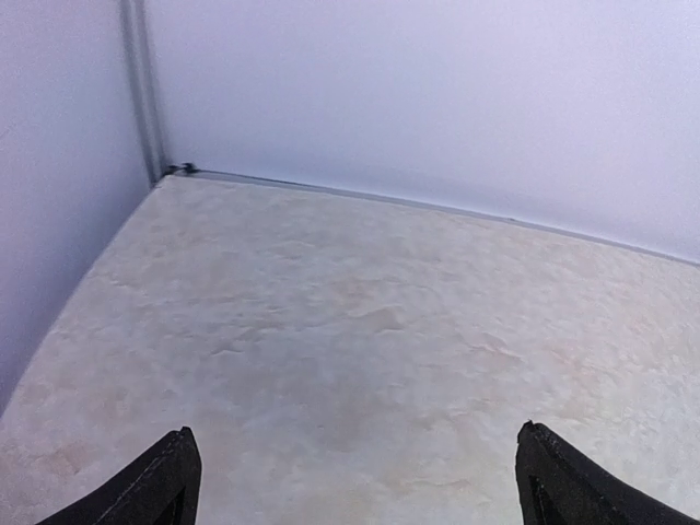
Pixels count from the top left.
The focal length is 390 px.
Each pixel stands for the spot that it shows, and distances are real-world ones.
[request] Distance from the spot at pixel (63, 182) to the spot at pixel (334, 73)? Tell me briefly.
[reply] About 0.347 m.
[request] Which one is less deep in the scene, the spot at pixel (317, 340) or the spot at pixel (334, 73)? Answer in a sentence.
[reply] The spot at pixel (317, 340) is nearer the lens.
[request] What's the length of the vector from the spot at pixel (245, 343) to the spot at pixel (445, 375)? Answer in a sentence.
[reply] I get 0.181 m.
[request] From the camera, how far is the spot at pixel (446, 362)? Tell me briefly.
[reply] Maybe 0.336 m.
[request] The spot at pixel (345, 20): less than 0.55 m from camera? Yes or no?
[reply] yes
